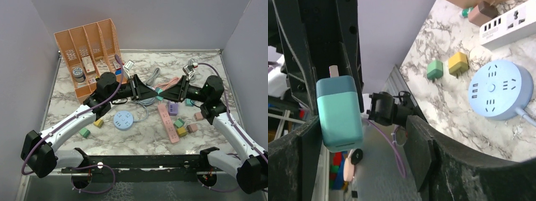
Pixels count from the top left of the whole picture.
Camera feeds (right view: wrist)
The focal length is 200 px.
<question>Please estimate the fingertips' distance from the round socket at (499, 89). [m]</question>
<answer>0.305 m</answer>
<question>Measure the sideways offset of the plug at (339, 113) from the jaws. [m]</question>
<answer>left: 0.015 m</answer>
